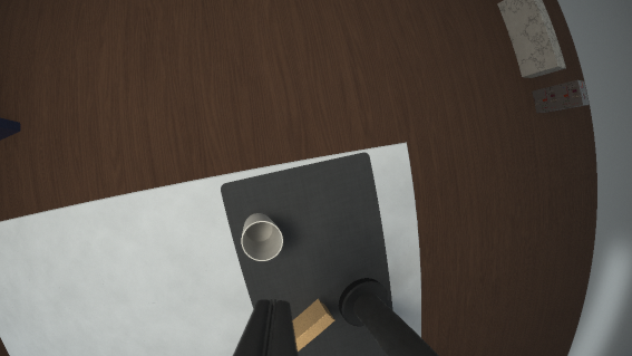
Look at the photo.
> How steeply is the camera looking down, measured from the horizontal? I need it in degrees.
approx. 75°
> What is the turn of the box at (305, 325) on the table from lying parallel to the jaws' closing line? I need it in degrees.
approx. 44°
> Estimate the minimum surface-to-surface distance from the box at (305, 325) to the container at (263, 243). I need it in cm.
approx. 13.6 cm
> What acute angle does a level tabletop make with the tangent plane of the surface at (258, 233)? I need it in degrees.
approx. 0°
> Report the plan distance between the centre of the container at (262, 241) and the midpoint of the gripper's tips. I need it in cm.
approx. 2.1 cm
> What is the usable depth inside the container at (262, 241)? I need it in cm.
approx. 8.0 cm
